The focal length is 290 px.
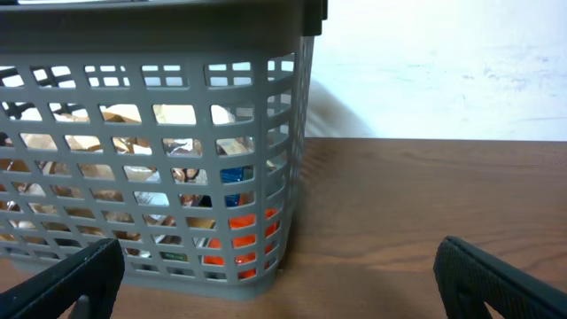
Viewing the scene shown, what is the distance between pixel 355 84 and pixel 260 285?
0.428 m

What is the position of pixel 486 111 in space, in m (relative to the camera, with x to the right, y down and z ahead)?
(0.408, -0.093, 0.564)

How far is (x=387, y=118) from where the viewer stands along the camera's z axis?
23.51 inches

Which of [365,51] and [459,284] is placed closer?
[459,284]

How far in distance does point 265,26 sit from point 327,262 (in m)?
0.272

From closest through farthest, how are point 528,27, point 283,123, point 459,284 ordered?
point 459,284
point 283,123
point 528,27

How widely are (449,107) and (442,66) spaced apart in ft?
0.286

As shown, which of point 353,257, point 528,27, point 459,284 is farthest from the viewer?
point 528,27

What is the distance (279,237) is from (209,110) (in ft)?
0.487

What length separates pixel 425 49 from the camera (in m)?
0.524

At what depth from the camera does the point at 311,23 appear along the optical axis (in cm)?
17.4

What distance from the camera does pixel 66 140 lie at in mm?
195

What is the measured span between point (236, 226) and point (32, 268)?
0.267m

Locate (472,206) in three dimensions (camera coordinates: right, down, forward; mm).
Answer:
(274, 69, 407)

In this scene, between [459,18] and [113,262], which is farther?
[459,18]

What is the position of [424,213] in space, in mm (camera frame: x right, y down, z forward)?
(201, 77, 400)

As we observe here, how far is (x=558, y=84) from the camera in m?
0.526

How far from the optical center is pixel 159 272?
27.4 cm

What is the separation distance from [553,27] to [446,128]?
8.88 inches

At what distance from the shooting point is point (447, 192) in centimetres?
43.9

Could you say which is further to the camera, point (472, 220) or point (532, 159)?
point (532, 159)

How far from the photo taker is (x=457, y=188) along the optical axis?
448 millimetres

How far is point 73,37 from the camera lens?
0.146 meters
